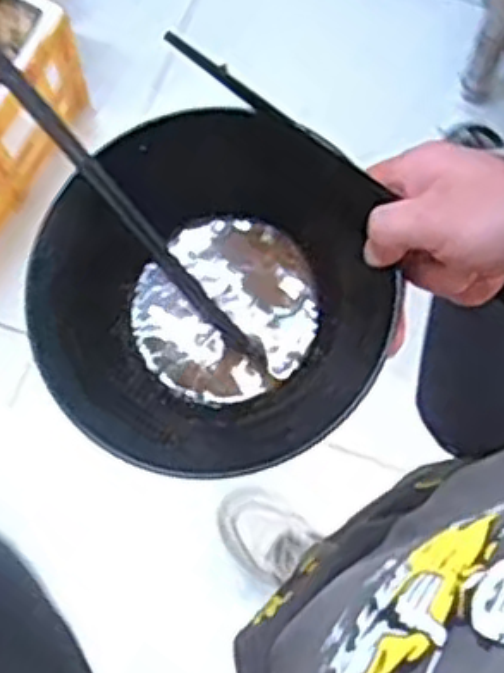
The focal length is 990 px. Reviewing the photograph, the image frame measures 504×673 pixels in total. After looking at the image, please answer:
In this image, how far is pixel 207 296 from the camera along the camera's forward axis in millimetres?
546

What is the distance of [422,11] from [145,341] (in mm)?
1264

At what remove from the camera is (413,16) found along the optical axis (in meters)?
1.65

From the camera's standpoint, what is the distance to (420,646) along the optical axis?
14.06 inches

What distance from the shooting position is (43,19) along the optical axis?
1.34 m

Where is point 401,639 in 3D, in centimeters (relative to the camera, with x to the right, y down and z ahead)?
(5.4, 11.0, 36.8)

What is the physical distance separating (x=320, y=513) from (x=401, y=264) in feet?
3.00

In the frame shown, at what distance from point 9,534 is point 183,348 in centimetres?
106.6

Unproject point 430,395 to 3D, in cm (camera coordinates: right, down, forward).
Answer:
(13.8, 4.5, 77.6)

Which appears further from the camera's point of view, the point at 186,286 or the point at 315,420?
the point at 186,286

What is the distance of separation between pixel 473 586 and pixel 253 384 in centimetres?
21.3

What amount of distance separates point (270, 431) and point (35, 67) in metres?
1.02

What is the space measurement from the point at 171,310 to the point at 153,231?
4.6cm

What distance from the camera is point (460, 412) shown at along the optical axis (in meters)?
0.77

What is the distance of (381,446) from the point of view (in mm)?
1393

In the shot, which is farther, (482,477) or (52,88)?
(52,88)

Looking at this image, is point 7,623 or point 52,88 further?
point 52,88

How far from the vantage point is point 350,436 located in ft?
4.58

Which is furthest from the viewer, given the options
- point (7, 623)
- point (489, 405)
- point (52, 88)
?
point (52, 88)

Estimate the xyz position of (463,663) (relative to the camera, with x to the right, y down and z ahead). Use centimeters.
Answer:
(6.9, 10.6, 32.9)

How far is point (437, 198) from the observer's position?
46.6 centimetres

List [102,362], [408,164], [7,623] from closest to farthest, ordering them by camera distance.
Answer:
[408,164]
[102,362]
[7,623]

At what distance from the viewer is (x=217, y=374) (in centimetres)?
54.5
